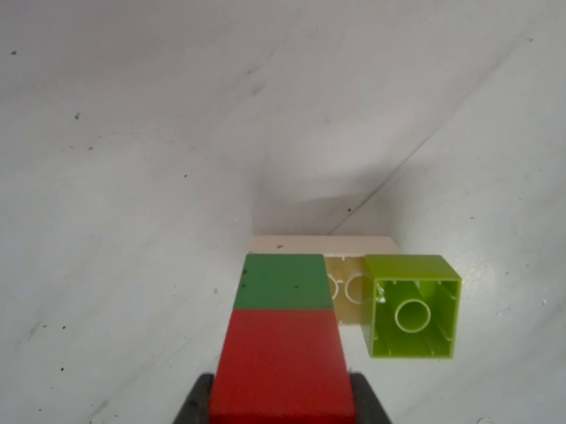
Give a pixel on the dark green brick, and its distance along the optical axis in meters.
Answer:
(284, 281), 0.123 meters

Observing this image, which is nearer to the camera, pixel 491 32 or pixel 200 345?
pixel 491 32

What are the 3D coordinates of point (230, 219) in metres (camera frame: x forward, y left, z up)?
(0.169, 0.024, -0.003)

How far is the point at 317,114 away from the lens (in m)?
0.154

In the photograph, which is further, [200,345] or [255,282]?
[200,345]

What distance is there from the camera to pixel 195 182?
0.539 feet

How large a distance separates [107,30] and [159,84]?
28 mm

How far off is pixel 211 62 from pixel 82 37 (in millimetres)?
53

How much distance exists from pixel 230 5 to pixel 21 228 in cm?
13.4

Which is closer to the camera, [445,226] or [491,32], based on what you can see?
[491,32]

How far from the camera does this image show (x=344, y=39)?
0.145 m

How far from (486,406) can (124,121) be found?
218 mm

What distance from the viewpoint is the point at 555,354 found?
186 millimetres

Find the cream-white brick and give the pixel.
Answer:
[323, 244]

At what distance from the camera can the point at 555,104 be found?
5.90 inches

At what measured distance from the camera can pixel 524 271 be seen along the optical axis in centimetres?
17.3

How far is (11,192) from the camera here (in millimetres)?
169

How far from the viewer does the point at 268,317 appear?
10.5 cm

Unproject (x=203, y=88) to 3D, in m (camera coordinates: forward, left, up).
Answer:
(0.152, 0.033, 0.049)

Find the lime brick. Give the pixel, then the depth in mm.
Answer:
[412,305], 138 mm
